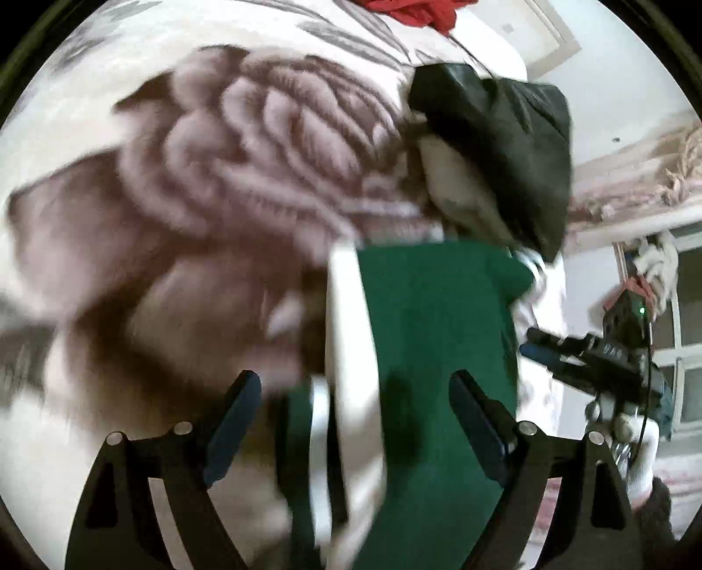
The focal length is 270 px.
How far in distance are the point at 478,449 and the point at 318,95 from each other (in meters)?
0.285

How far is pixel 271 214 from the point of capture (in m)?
0.165

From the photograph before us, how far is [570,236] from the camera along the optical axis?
106.6 centimetres

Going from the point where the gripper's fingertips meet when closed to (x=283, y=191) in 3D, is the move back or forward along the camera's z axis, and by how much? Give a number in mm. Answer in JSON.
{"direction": "forward", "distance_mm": 42}

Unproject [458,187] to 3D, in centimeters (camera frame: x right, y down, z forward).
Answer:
(10.2, -10.5, 23.0)

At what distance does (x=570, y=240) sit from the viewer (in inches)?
42.64

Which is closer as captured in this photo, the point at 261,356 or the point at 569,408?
the point at 261,356

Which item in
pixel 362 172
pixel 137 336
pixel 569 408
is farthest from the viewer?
pixel 569 408

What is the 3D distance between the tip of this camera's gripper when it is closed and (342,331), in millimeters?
19

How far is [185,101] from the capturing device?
13.4 centimetres

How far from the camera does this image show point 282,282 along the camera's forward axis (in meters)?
0.164

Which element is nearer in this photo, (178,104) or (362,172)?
(178,104)

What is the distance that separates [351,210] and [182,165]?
0.428 ft

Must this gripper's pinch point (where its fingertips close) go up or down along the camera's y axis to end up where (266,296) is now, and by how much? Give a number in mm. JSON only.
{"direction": "up", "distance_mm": 35}

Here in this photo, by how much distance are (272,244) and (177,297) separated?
0.068 m

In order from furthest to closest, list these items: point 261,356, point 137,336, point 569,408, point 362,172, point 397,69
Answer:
point 569,408, point 397,69, point 362,172, point 261,356, point 137,336

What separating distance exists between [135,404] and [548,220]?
1.242 feet

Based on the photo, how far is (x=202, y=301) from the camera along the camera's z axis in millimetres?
135

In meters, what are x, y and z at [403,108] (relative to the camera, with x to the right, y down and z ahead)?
(0.066, -0.240, 0.278)

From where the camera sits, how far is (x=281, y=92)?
0.180 m

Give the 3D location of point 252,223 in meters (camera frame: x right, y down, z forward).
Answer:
(-0.062, -0.046, 0.158)

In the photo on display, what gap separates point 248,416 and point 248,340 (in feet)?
0.202

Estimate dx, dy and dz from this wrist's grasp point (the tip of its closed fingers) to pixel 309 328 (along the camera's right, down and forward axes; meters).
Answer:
(-0.027, -0.015, 0.040)

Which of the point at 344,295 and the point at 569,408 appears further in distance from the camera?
the point at 569,408

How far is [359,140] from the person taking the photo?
0.221 meters

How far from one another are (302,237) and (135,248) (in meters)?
0.109

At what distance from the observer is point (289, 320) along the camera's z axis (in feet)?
0.534
